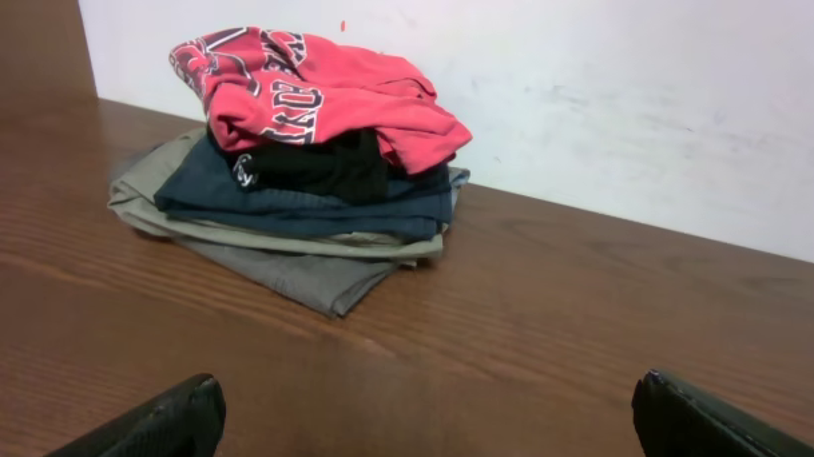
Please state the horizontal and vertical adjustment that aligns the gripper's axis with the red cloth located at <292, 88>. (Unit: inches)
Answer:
left 4.6 in / up 1.1 in
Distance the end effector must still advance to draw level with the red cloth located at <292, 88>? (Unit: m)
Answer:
approx. 0.311 m
